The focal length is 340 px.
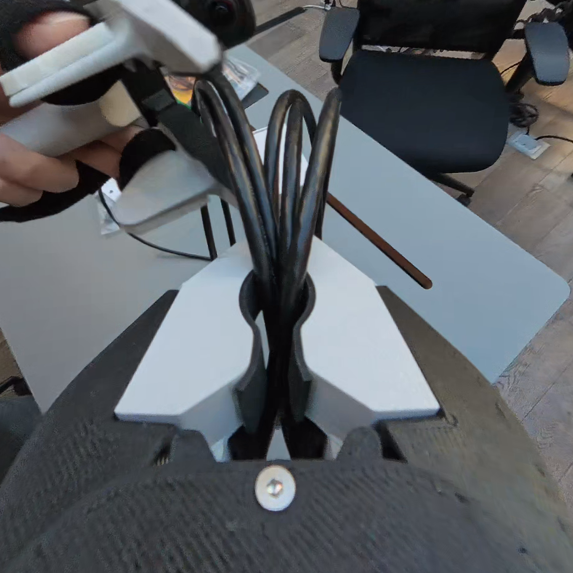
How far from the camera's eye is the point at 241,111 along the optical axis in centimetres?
10.0

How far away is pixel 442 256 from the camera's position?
584mm

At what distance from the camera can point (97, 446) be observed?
0.204ft

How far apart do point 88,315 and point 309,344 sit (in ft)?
1.99

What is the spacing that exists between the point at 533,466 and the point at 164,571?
2.30 inches

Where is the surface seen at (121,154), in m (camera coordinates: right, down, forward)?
(-0.083, -0.068, 0.164)

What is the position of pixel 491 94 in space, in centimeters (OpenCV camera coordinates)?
(62.8, -59.5, 99.0)

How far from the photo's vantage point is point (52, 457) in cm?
6.0

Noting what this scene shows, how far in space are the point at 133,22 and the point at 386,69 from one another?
1.22 metres

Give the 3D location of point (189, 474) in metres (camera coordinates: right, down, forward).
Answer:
(-0.015, 0.028, 0.055)

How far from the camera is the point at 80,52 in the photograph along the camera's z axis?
9.7 cm

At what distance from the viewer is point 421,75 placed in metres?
1.04

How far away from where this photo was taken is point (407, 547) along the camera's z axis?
4.9cm

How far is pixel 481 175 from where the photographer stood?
1493 mm

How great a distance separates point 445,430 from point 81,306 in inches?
25.49

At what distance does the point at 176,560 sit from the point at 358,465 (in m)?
0.03

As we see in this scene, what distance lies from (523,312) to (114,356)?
62.4cm

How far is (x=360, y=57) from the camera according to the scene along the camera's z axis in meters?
1.08
